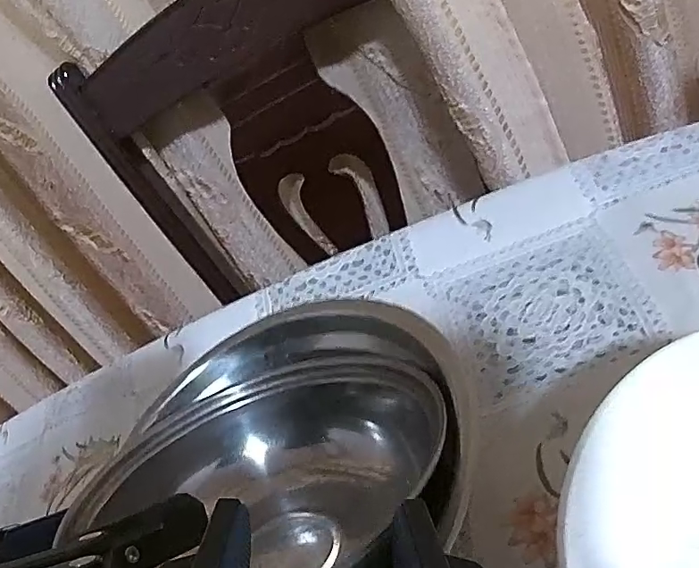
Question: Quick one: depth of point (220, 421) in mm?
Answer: 202

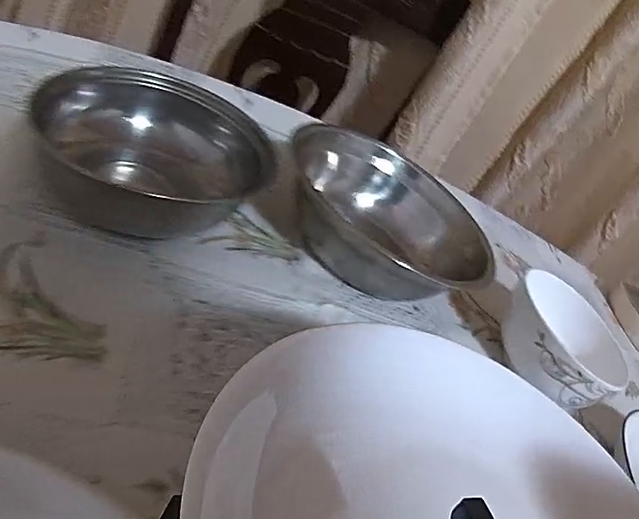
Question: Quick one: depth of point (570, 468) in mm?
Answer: 194

